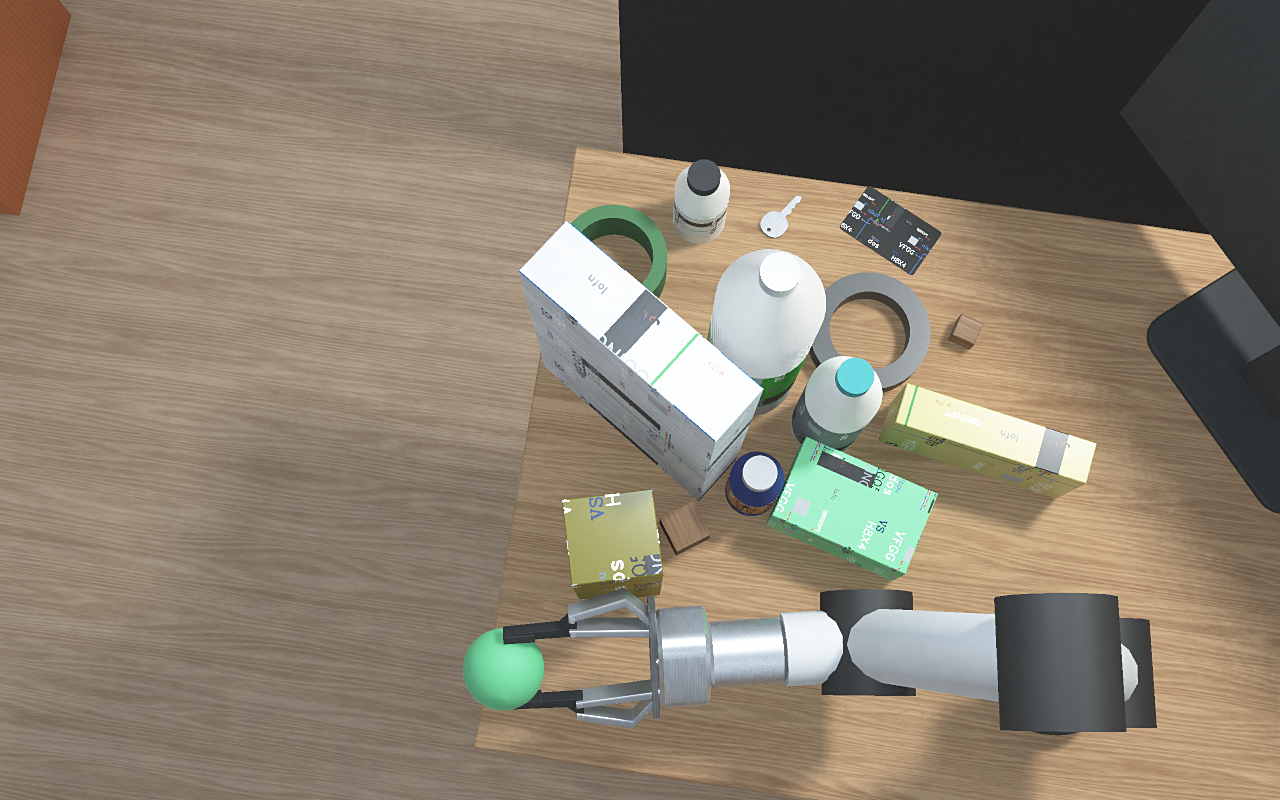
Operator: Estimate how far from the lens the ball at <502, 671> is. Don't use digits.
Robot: one hundred eleven centimetres
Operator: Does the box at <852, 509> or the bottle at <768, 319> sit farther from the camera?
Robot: the box
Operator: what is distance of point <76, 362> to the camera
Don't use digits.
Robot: two hundred twenty-five centimetres
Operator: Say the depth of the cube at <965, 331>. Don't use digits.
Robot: one hundred thirty-one centimetres
